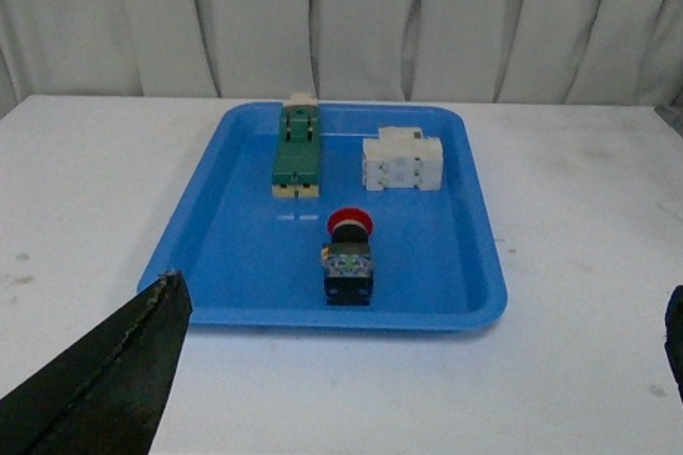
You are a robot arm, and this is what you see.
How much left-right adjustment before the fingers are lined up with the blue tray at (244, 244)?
11.4 cm to the left
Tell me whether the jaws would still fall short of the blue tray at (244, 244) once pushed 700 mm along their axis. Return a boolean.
false
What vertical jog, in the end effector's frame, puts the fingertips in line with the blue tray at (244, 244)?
25.8 cm down
